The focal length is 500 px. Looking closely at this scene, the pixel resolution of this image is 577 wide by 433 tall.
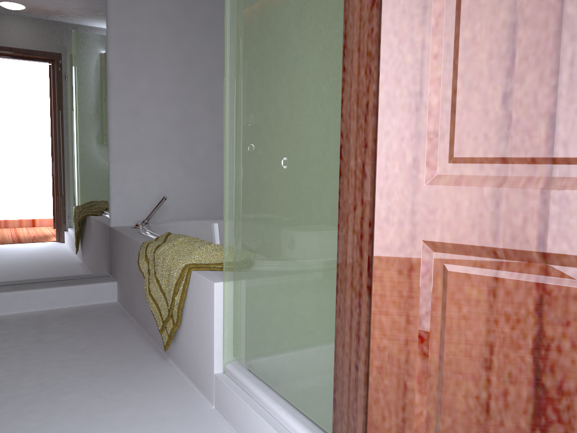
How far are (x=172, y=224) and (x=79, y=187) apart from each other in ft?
1.99

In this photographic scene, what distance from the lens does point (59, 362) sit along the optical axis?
7.07 feet

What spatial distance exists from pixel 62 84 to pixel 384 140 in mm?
2733

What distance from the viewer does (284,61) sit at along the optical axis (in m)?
1.38

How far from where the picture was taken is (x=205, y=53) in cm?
346

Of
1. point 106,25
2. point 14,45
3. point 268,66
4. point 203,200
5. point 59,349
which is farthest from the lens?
point 203,200

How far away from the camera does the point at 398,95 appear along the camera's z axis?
2.66 ft

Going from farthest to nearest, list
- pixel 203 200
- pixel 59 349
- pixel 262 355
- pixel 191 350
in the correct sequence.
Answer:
pixel 203 200 > pixel 59 349 > pixel 191 350 > pixel 262 355

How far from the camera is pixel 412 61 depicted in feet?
2.61

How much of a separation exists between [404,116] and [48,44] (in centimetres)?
280

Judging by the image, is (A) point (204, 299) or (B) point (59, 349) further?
(B) point (59, 349)

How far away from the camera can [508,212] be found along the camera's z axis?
2.40ft

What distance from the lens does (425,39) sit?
2.56ft

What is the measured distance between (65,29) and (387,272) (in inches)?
113

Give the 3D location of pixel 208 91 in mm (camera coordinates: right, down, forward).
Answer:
(-558, -877, 3495)

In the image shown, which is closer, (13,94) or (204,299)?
(204,299)

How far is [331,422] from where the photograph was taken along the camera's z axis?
49.1 inches

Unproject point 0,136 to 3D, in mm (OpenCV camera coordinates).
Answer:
(-1651, -458, 2867)

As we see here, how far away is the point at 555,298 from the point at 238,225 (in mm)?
1124

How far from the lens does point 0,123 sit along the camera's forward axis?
2.86 meters

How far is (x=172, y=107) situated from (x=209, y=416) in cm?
225

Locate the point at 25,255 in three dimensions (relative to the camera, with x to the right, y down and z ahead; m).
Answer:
(-1.57, 0.23, 2.99)

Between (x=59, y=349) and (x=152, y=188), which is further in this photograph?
(x=152, y=188)
